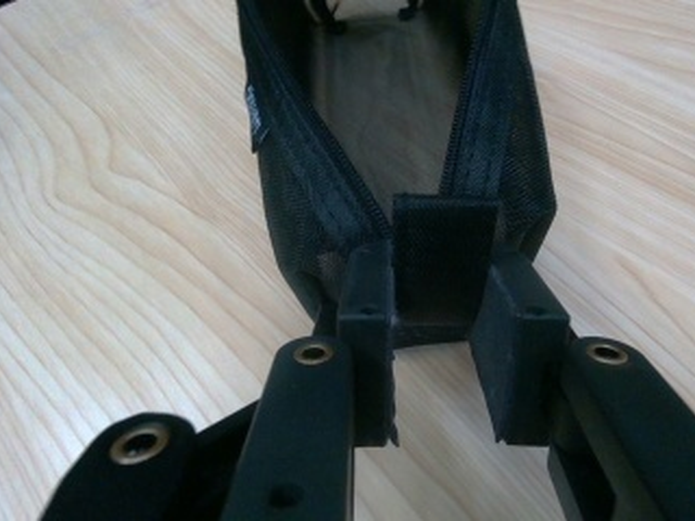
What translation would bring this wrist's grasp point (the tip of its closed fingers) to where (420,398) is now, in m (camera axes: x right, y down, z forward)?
(0.005, 0.036, 0.033)

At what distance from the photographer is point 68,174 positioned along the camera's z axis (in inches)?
8.86

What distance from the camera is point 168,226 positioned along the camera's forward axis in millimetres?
199

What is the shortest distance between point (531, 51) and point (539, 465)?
195 mm

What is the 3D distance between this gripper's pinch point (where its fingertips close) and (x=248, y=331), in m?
0.078

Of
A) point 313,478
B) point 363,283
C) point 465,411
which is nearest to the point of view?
point 313,478

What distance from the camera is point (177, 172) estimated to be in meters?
0.216

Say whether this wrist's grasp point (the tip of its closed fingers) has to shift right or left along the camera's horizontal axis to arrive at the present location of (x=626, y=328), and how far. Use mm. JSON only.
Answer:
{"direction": "right", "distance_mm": 72}

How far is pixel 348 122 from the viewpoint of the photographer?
0.698 feet

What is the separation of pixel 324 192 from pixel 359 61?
0.158 metres

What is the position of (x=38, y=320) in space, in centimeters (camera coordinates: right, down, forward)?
(-11.3, 2.2, 18.3)

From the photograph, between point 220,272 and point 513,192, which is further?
point 220,272

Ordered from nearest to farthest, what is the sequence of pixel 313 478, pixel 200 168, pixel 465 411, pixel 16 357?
1. pixel 313 478
2. pixel 465 411
3. pixel 16 357
4. pixel 200 168

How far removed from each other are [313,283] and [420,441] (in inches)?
2.41

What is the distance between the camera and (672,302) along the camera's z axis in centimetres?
14.7

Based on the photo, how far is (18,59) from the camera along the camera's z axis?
288 mm

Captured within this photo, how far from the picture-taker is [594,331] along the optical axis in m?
0.146

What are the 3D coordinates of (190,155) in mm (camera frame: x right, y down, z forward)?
(-71, -48, 221)

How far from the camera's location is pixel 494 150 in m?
0.094

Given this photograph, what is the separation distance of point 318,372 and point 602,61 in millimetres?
225

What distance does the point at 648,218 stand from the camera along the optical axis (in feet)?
0.545

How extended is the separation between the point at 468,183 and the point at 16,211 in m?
0.209

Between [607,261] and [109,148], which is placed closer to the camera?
[607,261]

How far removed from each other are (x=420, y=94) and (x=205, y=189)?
4.14 inches

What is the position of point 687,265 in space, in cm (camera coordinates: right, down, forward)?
(11.8, 0.2, 15.3)

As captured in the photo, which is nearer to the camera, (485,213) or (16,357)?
(485,213)

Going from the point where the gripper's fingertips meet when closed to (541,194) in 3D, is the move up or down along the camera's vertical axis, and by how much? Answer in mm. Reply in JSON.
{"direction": "up", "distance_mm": 21}
